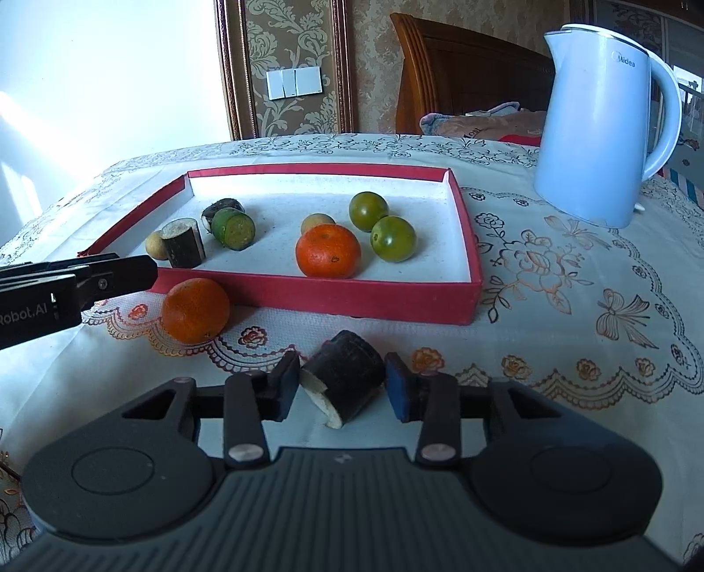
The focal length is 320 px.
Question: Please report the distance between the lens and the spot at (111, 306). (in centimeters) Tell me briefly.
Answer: The depth of the spot at (111, 306) is 22.5 cm.

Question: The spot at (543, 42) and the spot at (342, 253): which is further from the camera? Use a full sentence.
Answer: Of the spot at (543, 42) and the spot at (342, 253), the one with the larger depth is the spot at (543, 42).

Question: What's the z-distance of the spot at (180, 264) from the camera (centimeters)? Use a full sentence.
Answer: Along the camera's viewing axis, the spot at (180, 264) is 24.9 cm out.

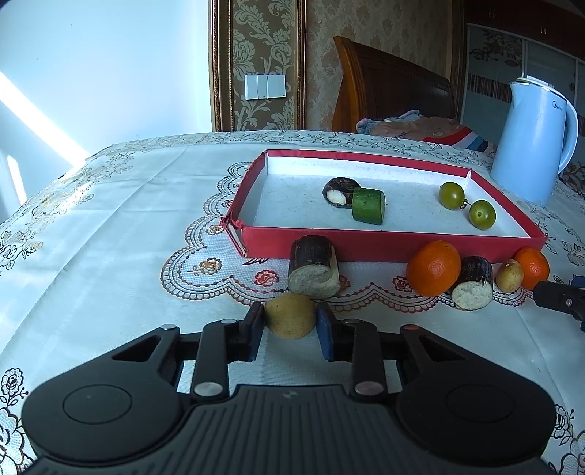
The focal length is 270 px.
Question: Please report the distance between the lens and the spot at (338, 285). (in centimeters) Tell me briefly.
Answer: The depth of the spot at (338, 285) is 17.5 cm.

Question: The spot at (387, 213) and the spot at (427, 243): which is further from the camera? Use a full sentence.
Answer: Of the spot at (387, 213) and the spot at (427, 243), the one with the larger depth is the spot at (387, 213).

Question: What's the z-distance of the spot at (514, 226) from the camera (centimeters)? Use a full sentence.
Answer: Along the camera's viewing axis, the spot at (514, 226) is 25.0 cm out.

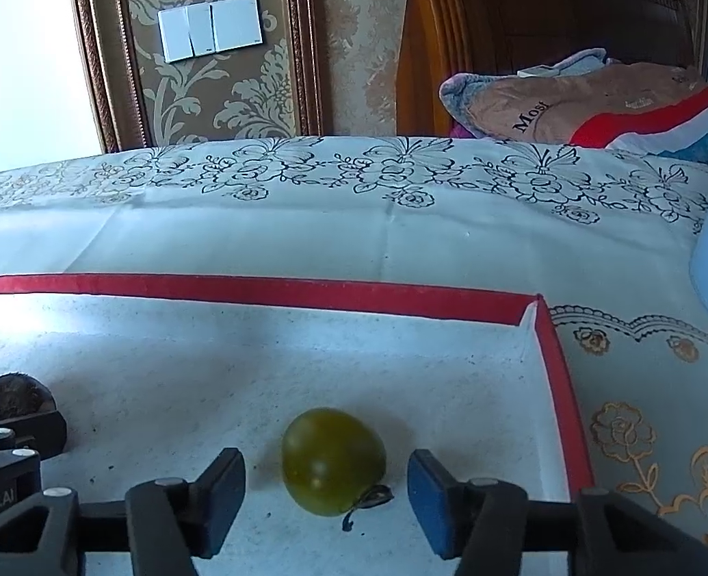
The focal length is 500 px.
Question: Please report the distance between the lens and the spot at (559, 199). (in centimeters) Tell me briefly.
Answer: The depth of the spot at (559, 199) is 36.2 cm.

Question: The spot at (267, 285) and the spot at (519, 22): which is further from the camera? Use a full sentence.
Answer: Of the spot at (267, 285) and the spot at (519, 22), the one with the larger depth is the spot at (519, 22).

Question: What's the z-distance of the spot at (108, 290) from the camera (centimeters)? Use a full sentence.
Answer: Along the camera's viewing axis, the spot at (108, 290) is 22.8 cm out.

